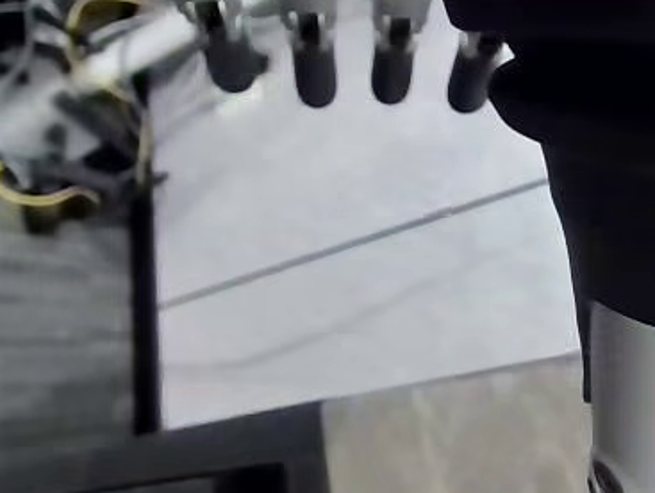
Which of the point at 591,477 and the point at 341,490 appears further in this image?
the point at 341,490

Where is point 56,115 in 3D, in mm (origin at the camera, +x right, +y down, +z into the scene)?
(-417, -203, 829)

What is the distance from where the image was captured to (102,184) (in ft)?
2.848

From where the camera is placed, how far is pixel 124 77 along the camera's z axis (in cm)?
87.2

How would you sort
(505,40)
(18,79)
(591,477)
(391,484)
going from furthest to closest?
(18,79), (391,484), (591,477), (505,40)

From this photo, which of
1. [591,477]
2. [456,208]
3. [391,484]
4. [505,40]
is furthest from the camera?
[456,208]

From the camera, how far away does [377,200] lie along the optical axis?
0.715 metres

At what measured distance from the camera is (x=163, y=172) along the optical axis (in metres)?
0.929

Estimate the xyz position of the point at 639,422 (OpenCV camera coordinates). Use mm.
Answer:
(37, 21, 64)

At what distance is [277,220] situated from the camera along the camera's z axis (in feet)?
2.601

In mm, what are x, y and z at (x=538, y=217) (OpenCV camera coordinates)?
(243, -35, 609)

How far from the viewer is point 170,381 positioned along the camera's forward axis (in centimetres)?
84.6

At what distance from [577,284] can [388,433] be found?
93 mm

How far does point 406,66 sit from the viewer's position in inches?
6.34

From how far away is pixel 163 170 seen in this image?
929 mm

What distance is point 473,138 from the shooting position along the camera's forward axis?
66.2 cm

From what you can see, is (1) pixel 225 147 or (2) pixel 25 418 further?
(1) pixel 225 147

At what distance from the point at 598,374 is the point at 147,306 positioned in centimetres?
89.5

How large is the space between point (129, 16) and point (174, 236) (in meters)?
0.370

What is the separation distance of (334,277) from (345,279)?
17 mm

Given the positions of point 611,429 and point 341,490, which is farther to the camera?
point 341,490

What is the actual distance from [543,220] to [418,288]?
17.0 cm

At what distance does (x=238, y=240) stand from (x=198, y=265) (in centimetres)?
8.3
